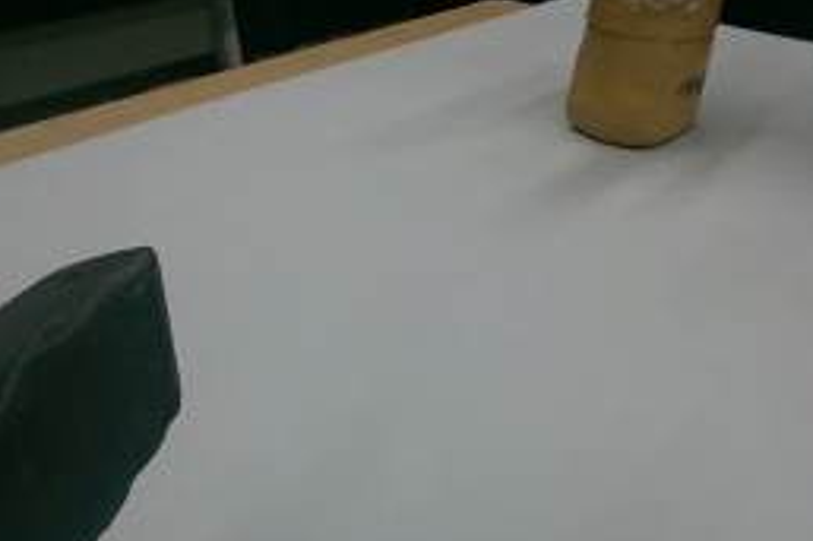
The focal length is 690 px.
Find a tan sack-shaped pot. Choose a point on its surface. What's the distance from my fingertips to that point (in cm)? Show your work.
Where the fingertips would meet: pixel (526, 309), depth ≈ 11.2 cm
Tan sack-shaped pot: pixel (640, 74), depth ≈ 36.4 cm
Forward = object depth - fingertip depth = 36.4 - 11.2 = 25.2 cm
Right of the fingertips ≈ 8.3 cm
Down from the fingertips ≈ -12.1 cm
Distance = √(forward² + right² + down²) = √(25.2² + 8.3² + (-12.1)²) = 29.2 cm
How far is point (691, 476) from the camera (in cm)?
20.4
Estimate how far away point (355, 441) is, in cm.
21.2
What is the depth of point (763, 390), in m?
0.234
